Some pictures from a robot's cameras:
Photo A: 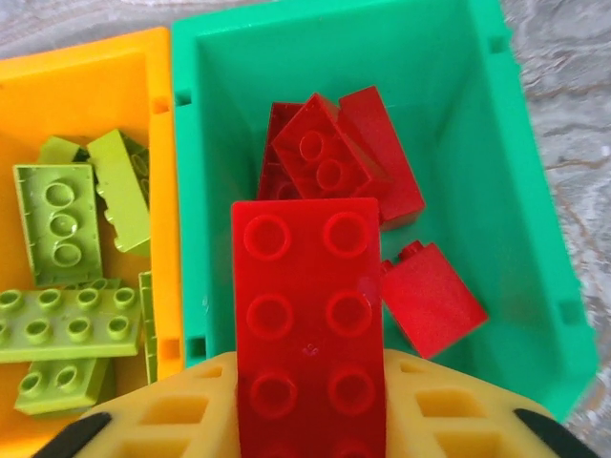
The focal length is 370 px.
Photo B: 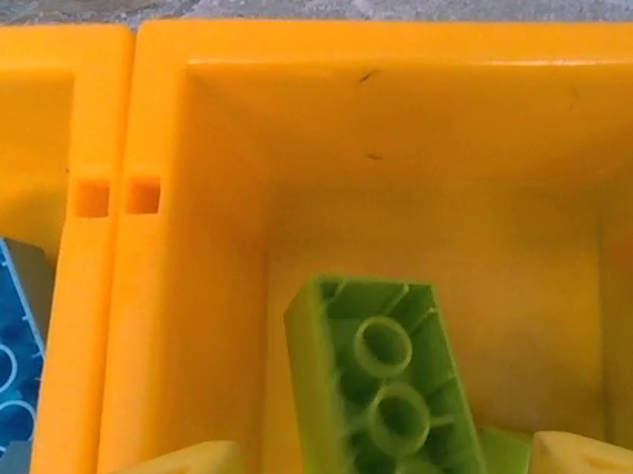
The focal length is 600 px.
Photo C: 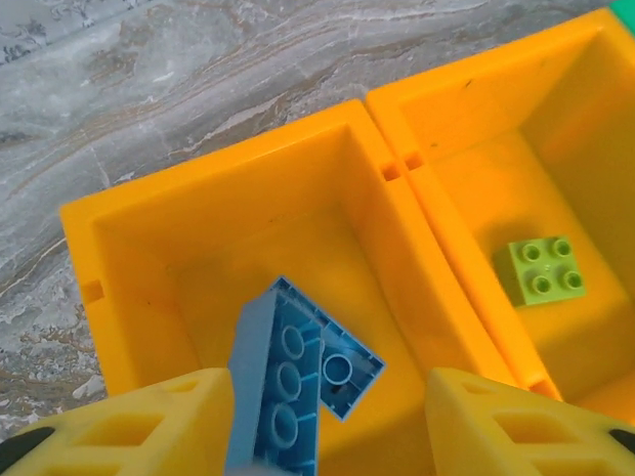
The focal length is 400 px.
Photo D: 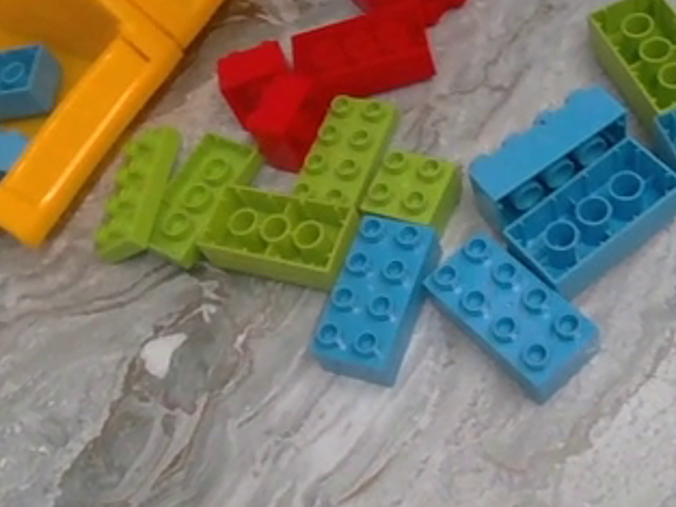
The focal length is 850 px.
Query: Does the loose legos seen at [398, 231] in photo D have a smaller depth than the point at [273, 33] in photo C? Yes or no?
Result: No
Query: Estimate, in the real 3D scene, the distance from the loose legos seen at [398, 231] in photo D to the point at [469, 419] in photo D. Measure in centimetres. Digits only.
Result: 7.9
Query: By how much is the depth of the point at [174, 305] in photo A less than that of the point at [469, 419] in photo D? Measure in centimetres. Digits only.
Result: 19.1
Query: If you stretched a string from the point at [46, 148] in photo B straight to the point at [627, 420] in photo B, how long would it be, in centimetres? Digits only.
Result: 16.3
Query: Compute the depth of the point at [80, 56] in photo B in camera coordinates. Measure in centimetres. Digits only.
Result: 11.8
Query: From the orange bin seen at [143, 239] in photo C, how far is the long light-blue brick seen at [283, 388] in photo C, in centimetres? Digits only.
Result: 8.2
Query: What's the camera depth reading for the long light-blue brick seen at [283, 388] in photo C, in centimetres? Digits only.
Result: 15.6
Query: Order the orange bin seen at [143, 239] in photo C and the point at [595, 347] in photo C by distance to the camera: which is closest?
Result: orange bin seen at [143, 239] in photo C
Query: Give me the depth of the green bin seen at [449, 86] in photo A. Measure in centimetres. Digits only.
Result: 15.2
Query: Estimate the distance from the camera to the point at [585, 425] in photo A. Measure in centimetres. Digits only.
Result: 16.8
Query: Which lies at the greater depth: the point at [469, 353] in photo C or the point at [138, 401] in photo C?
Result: point at [469, 353] in photo C
